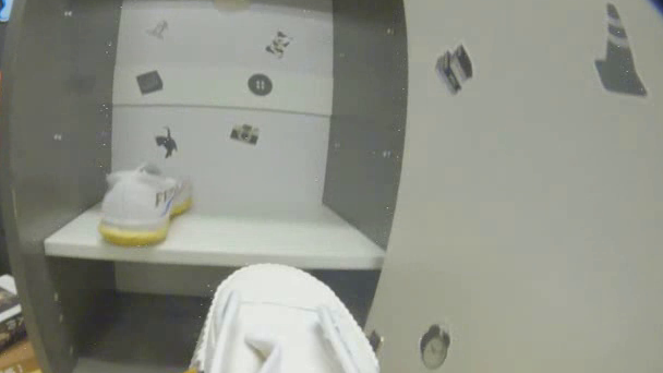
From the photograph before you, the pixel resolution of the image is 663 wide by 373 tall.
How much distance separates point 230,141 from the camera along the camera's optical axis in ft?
1.710

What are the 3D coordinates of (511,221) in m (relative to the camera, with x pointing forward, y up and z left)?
(0.202, -0.019, -0.115)

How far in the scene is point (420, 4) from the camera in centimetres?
28.4

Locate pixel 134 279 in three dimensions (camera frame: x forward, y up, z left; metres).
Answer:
(0.512, -0.177, 0.325)

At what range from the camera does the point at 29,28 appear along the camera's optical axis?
19.9 cm

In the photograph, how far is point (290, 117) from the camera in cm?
54.6

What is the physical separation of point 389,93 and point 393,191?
4.74 inches

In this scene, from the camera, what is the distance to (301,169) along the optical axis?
1.852ft

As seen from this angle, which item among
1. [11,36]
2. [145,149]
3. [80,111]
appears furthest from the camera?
[145,149]

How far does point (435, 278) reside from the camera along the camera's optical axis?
26.5cm

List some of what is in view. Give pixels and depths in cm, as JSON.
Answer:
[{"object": "white shoe", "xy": [145, 205], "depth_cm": 27.4}]

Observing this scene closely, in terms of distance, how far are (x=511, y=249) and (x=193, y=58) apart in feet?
1.633

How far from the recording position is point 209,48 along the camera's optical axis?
1.617 ft

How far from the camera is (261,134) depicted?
535 millimetres

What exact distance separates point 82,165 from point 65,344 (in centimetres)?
25.2

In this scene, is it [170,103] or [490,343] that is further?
[170,103]

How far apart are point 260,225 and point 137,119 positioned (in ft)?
0.888

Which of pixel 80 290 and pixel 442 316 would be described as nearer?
pixel 442 316
